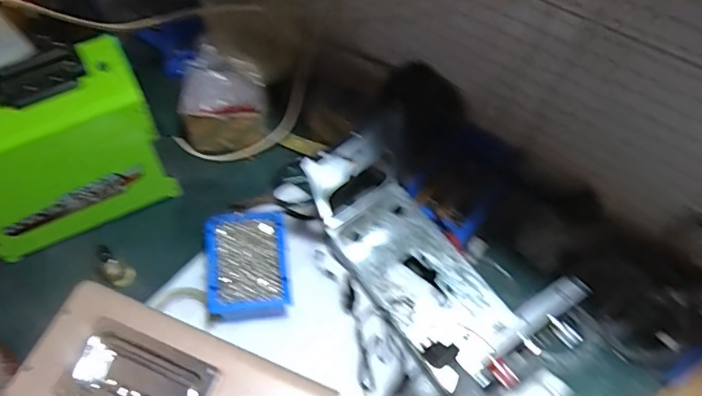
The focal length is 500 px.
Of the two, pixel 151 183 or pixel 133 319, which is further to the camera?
pixel 151 183

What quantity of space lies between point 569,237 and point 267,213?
463 millimetres

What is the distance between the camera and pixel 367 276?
73.9 cm

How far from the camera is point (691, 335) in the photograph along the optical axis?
27.48 inches

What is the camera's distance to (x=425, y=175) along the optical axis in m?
0.828

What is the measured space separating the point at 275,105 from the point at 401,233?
30.2 cm

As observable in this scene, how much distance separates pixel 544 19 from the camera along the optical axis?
0.690 metres

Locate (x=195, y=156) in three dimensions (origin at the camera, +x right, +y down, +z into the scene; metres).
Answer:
(-0.278, -0.075, 0.872)

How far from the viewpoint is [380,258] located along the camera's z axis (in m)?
0.758

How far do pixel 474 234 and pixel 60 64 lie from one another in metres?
0.640

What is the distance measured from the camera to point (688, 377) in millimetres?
688

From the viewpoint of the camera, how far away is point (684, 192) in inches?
28.44

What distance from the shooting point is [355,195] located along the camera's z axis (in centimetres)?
80.4

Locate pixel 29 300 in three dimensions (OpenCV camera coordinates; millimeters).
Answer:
(-550, 174, 793)

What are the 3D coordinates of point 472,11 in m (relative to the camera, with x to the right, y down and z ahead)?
(0.165, -0.259, 0.739)

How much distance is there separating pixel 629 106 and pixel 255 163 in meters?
0.556

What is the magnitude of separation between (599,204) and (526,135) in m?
0.144

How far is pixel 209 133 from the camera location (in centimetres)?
84.0

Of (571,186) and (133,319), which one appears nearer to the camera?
(133,319)

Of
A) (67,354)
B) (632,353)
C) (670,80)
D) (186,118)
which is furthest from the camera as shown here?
(186,118)

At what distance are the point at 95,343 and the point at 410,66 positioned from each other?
2.101 ft

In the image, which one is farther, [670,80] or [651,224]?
[651,224]

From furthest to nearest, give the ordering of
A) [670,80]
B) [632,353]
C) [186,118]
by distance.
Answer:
[186,118] → [632,353] → [670,80]
